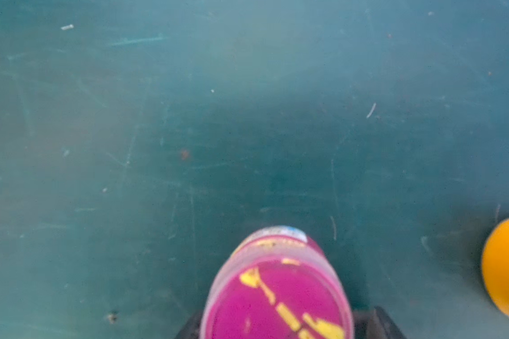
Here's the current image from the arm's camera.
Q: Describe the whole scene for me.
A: A scuffed, dark teal surface fills most of the view, marked with scratches and small specks. At the bottom is a magenta container with yellow marks on its top, with dark gripper parts on either side of it. A rounded yellow-orange object is partly visible at the right edge.
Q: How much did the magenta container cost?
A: Can't tell from the photo.
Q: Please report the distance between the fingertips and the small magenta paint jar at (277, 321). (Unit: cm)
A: 4.4 centimetres
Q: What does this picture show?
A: It shows a magenta container with yellow marks near a gripper on a scratched teal surface, with part of a yellow-orange object at the right edge.
